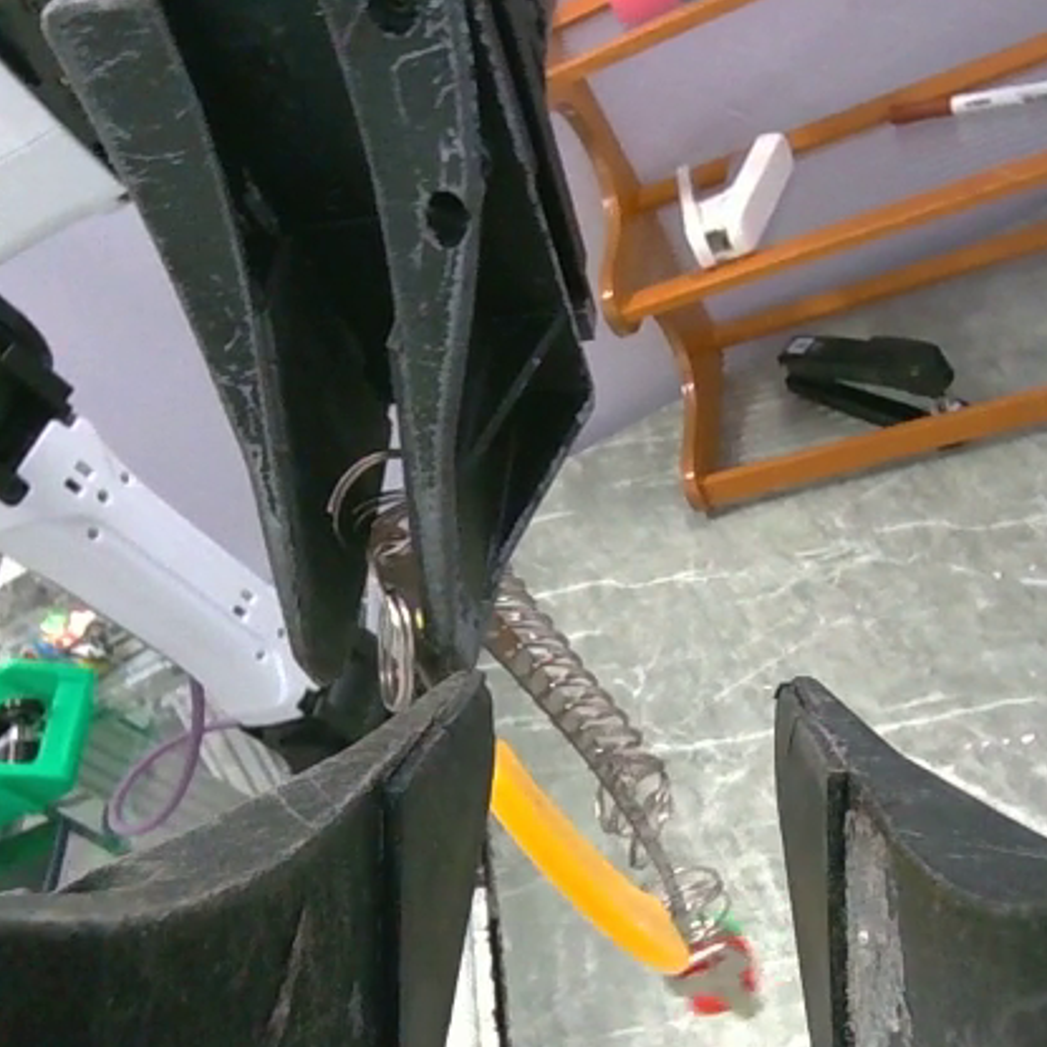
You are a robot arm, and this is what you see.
Side to side, the width of the black stapler is about 5.8 centimetres.
The black stapler is at a depth of 66.8 centimetres.
